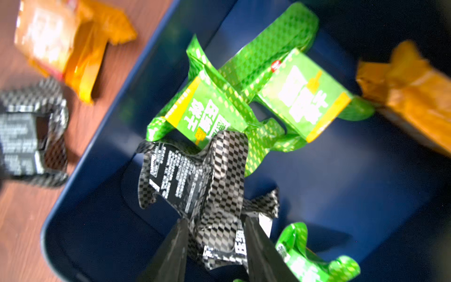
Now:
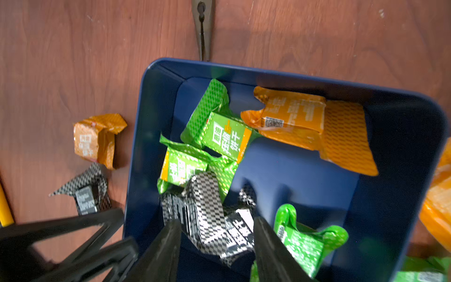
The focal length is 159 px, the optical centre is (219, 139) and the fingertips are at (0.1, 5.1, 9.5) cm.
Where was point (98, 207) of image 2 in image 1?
[42, 156]
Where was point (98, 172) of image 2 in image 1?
[56, 97]
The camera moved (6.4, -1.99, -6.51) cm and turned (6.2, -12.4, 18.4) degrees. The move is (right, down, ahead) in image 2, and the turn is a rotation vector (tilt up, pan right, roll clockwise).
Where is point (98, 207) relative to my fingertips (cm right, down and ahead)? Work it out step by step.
In image 1: (42, 156)
Lens distortion: small
Without the rotation = (42, 156) rotated by (-6.2, 12.4, -18.4) degrees = (114, 211)
Disparity in x = 114 - 98 = 16 px
Pixels from centre = 114 - 219 = -105 px
Depth = (focal length * move right - pixels from centre * move ahead) / disparity = (159 * 6.4 - (-105) * (-6.51)) / 16 = (1017.6 - 683.55) / 16 = 334.05 / 16 = 20.9 cm
Right of the camera ~ -16.1 cm
Down from the camera ~ 8.5 cm
Offset = (right, down, depth) - fingertips = (-16.1, 8.5, 20.9) - (0.1, 5.1, 9.5) = (-16.2, 3.4, 11.4) cm
Would closing now pinch that exact spot? no
